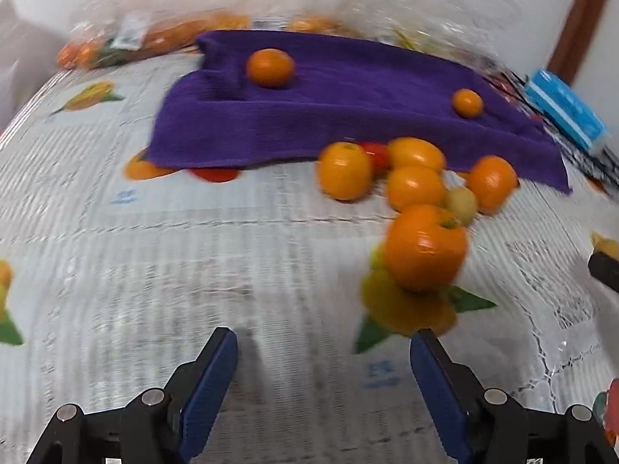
Up or down: where is the larger orange at 345,169 in the image relative to the large orange at 426,246? Up
Check this for me: is the larger orange at 345,169 narrower than 2.7 in? (yes/no) Yes
quick depth q: does the large orange at 426,246 need to go farther from the cam or closer to the cam to get to the purple towel at 350,89? Farther
Looking from the larger orange at 345,169 in the image, is the purple towel at 350,89 up or down? Up
Is the larger orange at 345,169 a place that the purple towel at 350,89 reaches by moving closer to the camera or farther from the camera? Closer
